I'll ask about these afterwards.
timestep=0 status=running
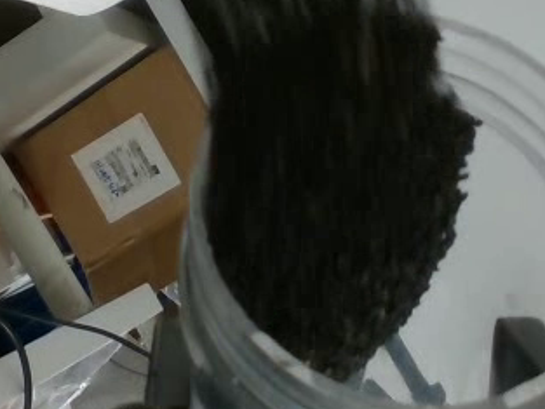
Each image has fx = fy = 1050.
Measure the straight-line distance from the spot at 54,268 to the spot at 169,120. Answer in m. 0.29
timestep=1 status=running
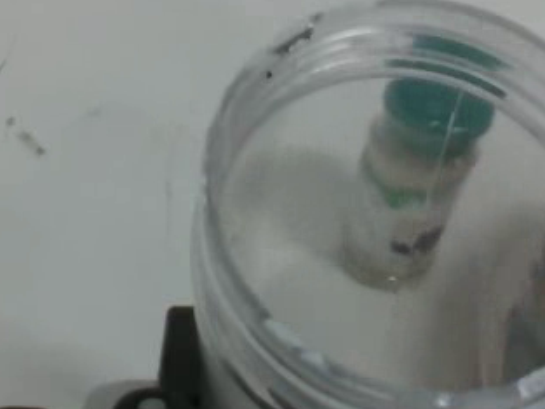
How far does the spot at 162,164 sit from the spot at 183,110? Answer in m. 0.03
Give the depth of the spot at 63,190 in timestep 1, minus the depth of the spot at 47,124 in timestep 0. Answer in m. -0.85
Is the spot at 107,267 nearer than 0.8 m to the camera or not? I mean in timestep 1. yep
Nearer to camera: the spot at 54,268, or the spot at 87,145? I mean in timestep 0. spot at 54,268
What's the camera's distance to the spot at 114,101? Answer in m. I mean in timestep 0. 1.25
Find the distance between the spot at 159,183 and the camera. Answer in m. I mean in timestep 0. 1.24
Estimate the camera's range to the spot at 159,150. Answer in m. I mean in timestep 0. 1.24
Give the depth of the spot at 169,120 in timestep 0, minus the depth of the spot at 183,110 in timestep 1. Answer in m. 0.79
